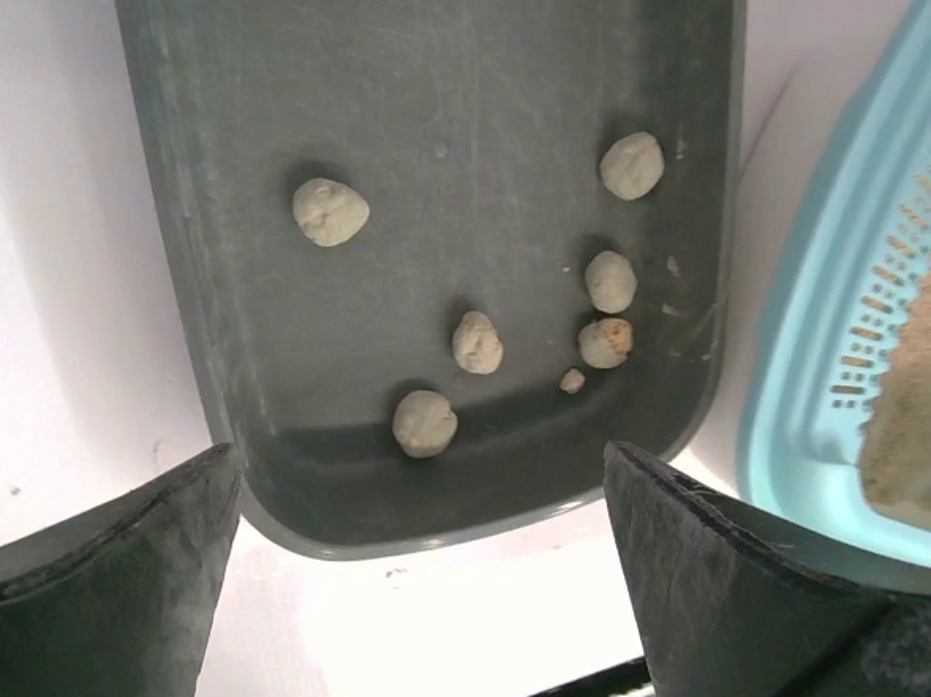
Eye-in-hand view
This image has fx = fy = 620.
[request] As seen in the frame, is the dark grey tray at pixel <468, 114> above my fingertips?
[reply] yes
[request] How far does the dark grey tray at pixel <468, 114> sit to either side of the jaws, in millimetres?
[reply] 22 mm right
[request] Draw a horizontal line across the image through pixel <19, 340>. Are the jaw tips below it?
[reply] yes
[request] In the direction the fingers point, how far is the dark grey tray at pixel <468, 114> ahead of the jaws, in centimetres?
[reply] roughly 21.1 cm
